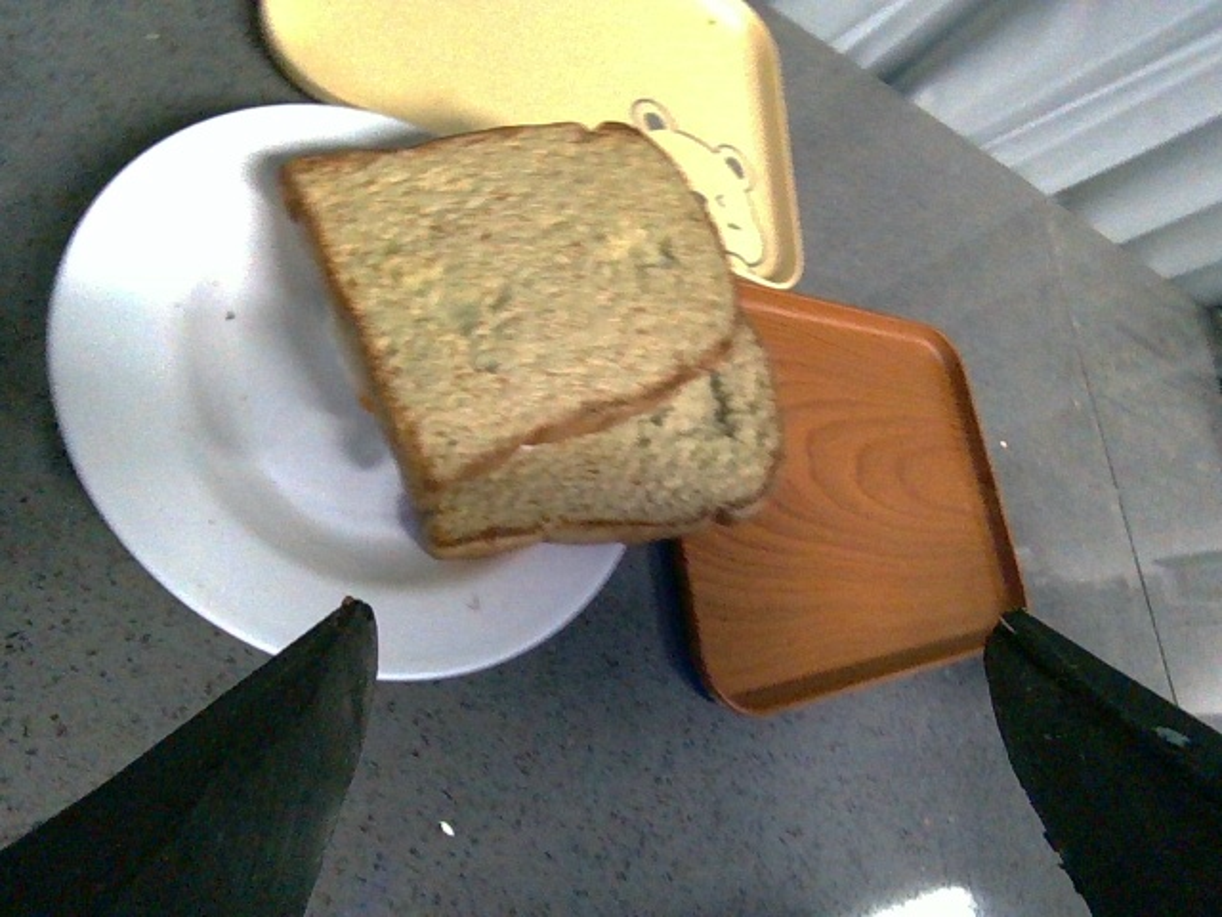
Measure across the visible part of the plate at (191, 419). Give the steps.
Real size ≈ 17.9 cm
Opposite edges: (166, 137), (432, 679)
Size in the image = √((432 - 166)² + (679 - 137)²) = 604 px
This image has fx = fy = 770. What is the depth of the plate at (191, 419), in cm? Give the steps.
Depth = focal length · real size / size in the image = 770 · 17.9 / 604 = 22.8 cm
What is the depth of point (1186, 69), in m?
0.580
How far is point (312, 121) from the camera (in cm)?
25.2
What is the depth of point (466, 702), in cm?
26.0
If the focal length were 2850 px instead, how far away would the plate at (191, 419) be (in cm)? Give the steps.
Depth = focal length · real size / size in the image = 2850 · 17.9 / 604 = 84.5 cm
